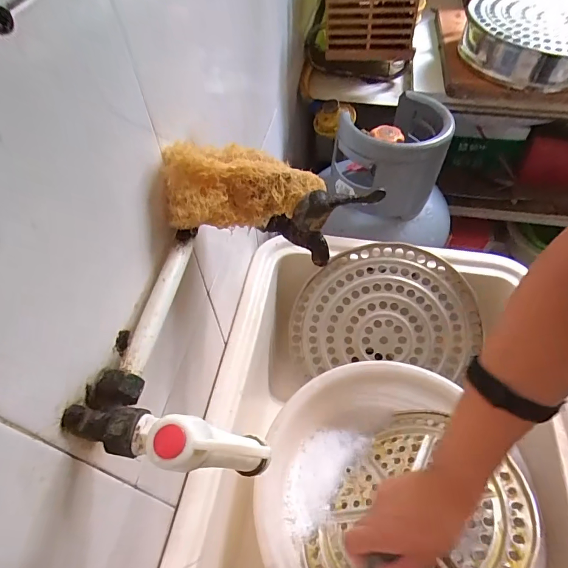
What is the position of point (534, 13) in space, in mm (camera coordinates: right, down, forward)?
(488, -526, 758)

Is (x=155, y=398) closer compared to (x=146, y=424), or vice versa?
(x=146, y=424)

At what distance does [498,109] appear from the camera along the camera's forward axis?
0.79 m

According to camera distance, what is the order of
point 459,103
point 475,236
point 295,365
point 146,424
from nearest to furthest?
point 146,424 → point 295,365 → point 459,103 → point 475,236

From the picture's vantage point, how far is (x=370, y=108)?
0.87 meters

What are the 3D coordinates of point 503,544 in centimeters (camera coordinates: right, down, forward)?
(23.3, 27.7, 41.4)

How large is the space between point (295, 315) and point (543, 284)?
15.04 inches

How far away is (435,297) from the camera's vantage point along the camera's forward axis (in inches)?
24.30

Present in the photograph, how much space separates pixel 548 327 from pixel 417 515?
22.7 centimetres

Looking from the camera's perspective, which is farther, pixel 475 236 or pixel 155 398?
pixel 475 236

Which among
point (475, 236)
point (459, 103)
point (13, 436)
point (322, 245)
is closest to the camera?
point (13, 436)

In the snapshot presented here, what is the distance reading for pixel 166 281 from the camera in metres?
0.29

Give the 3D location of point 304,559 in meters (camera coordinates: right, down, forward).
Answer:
(0.026, 0.357, 0.504)

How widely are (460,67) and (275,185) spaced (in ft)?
2.38

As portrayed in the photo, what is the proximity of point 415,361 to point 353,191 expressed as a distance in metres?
0.31

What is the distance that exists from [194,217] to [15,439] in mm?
176

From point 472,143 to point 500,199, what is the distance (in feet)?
0.60

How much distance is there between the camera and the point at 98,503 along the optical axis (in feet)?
0.90

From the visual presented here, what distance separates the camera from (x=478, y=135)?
3.571ft

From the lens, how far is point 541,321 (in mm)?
355

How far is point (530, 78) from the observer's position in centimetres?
75.1

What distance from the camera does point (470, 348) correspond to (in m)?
0.62

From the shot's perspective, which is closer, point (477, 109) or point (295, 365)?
point (295, 365)
